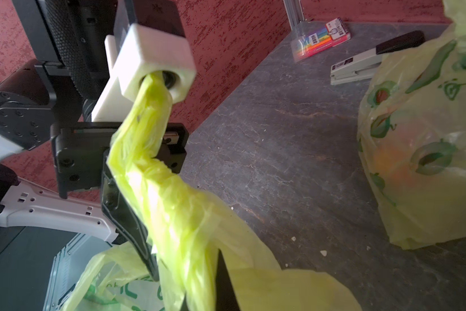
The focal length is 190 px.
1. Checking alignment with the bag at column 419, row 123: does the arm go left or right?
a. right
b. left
a.
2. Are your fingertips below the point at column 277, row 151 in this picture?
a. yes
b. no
a.
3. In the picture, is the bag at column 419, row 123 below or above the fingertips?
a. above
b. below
a.
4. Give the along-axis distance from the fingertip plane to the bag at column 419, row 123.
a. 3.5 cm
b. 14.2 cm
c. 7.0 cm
b.
